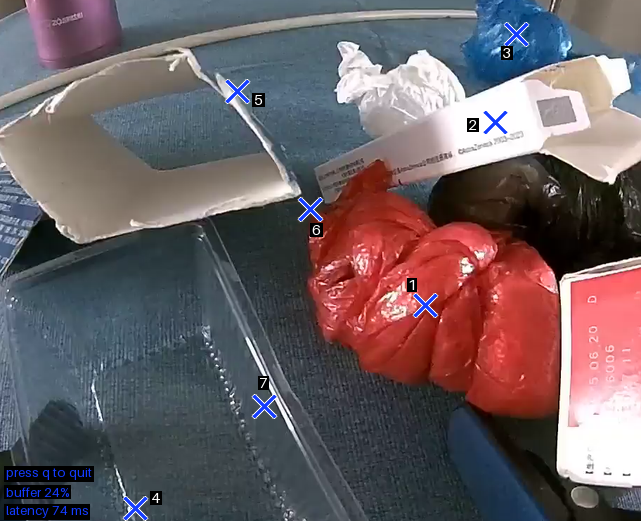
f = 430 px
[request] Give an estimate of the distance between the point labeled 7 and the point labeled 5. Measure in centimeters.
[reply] 19.4 cm.
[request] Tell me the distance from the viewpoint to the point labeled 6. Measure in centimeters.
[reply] 18.5 cm.
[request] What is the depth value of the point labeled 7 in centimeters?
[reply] 12.8 cm.
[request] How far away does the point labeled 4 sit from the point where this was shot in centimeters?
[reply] 10.2 cm.
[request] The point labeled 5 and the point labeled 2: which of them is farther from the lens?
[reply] The point labeled 5.
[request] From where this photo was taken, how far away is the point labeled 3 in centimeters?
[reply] 25.8 cm.
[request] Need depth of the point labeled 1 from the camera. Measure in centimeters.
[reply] 11.4 cm.
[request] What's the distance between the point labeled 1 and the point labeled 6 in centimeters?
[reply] 8.5 cm.
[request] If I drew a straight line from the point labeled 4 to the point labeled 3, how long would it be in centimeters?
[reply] 34.5 cm.
